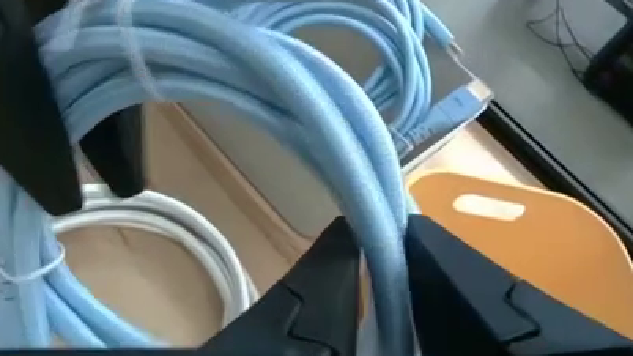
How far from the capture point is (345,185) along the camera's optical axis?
3.75 inches

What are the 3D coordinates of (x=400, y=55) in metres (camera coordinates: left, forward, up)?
(-0.054, 0.324, 0.078)

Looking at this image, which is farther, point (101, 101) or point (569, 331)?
point (101, 101)

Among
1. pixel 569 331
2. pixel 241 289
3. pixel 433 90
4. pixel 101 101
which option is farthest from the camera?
pixel 433 90

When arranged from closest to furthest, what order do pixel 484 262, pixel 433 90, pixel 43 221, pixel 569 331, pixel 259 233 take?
pixel 569 331 → pixel 484 262 → pixel 43 221 → pixel 259 233 → pixel 433 90

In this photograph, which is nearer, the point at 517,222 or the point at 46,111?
the point at 46,111

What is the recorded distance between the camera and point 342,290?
75mm

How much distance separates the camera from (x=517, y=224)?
0.31m

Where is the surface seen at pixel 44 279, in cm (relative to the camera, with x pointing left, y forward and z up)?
(7.1, 14.0, -2.7)

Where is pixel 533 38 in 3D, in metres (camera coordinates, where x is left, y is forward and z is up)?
(-1.082, 2.481, 0.696)

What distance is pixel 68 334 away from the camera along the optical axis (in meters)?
0.14

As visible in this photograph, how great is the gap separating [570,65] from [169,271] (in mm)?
2646

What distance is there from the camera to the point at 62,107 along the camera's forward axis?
118 mm

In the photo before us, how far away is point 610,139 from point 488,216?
2.24 metres

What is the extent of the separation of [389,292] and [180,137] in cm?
25.2

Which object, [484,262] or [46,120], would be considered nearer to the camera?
[484,262]

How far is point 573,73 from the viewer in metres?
2.42

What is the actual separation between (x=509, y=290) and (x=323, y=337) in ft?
0.10

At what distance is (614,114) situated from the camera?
2338 millimetres

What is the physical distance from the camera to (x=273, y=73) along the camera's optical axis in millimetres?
96

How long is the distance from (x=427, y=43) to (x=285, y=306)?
304 mm

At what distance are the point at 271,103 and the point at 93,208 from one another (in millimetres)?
201

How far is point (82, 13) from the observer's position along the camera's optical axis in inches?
4.33
